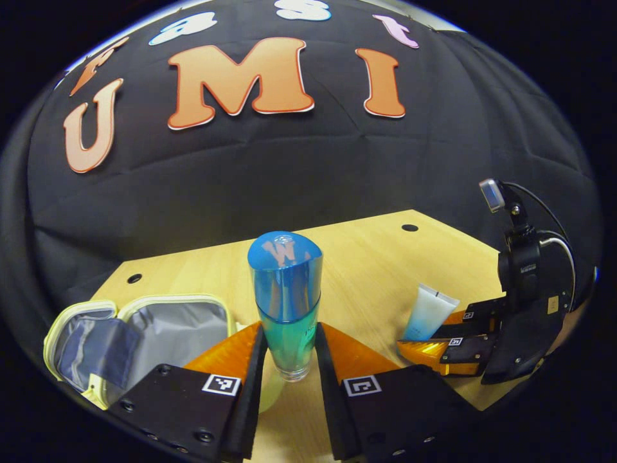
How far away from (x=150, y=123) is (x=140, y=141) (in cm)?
6.2

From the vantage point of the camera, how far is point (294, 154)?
52.4 cm

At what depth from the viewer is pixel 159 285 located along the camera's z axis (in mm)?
431

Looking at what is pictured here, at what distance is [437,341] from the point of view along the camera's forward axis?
0.167 metres

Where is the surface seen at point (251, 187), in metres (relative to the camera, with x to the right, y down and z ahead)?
(-0.157, -0.141, 0.547)

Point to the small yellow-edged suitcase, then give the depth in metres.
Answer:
[138, 337], 0.225 metres

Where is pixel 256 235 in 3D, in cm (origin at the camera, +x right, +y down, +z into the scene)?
(-16.6, 1.5, 63.6)

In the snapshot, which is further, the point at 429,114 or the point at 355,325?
the point at 429,114

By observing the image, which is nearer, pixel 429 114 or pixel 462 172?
pixel 429 114

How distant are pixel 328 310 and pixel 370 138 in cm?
55.2

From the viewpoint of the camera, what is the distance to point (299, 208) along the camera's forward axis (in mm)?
625

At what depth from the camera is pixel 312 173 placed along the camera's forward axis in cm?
57.2

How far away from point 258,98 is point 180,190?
0.356m

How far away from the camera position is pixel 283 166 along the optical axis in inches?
21.20

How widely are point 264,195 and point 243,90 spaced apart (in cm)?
34.5

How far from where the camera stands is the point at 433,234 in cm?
55.9

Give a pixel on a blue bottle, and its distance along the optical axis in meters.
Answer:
[287, 296], 0.089 meters

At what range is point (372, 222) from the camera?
689mm

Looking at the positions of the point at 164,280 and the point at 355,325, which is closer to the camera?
the point at 355,325

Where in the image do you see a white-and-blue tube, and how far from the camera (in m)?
(427, 314), 0.178 m
